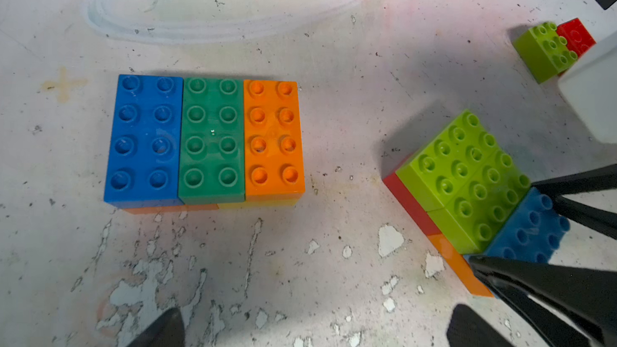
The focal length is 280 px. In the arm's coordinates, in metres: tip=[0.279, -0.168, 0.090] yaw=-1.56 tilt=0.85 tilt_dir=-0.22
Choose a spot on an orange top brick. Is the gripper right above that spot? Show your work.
Orange top brick: at (274, 149)
Going straight down, the gripper lands at: (282, 288)
Error right in the picture ≈ -0.013 m
Error up in the picture ≈ 0.068 m
Picture right, in the arm's axes = (cos(yaw), sin(yaw)) = (cos(-1.56), sin(-1.56)) = (0.011, -1.000)
Picture up, in the arm's axes = (-sin(yaw), cos(yaw)) = (1.000, 0.011)
Move = error right · picture right + error up · picture up = -0.013 · (0.011, -1.000) + 0.068 · (1.000, 0.011) = (0.068, 0.014) m
Goal = tip + move = (0.279, -0.168) + (0.068, 0.014) = (0.347, -0.154) m
Distance to move = √(0.068² + 0.014²) = 0.069 m
Lined up (within 0.02 m)? 0.069 ≥ 0.02, so no
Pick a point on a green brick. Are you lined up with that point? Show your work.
Green brick: at (540, 46)
Going straight down, the gripper lands at: (282, 288)
Error right in the picture ≈ 0.228 m
Error up in the picture ≈ 0.188 m
Picture right, in the arm's axes = (cos(yaw), sin(yaw)) = (cos(-1.56), sin(-1.56)) = (0.011, -1.000)
Picture up, in the arm's axes = (-sin(yaw), cos(yaw)) = (1.000, 0.011)
Move = error right · picture right + error up · picture up = 0.228 · (0.011, -1.000) + 0.188 · (1.000, 0.011) = (0.191, -0.226) m
Goal = tip + move = (0.279, -0.168) + (0.191, -0.226) = (0.470, -0.394) m
Distance to move = √(0.191² + (-0.226)²) = 0.296 m
Lined up (within 0.02 m)? 0.296 ≥ 0.02, so no
